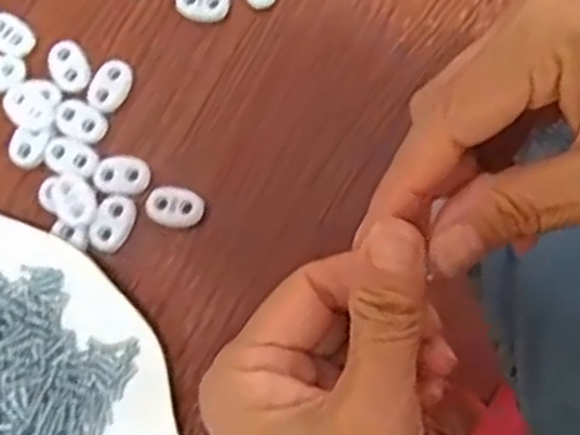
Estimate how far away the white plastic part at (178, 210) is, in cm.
30.9
